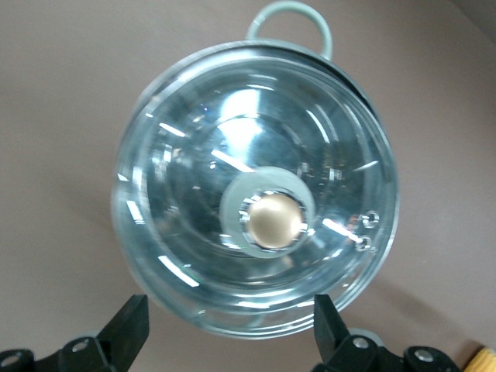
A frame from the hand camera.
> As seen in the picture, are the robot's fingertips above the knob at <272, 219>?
no
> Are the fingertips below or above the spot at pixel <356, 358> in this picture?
above
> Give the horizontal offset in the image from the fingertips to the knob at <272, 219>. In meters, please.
right by 0.024 meters
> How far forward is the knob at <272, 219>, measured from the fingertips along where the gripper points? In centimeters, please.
approximately 3.0 centimeters
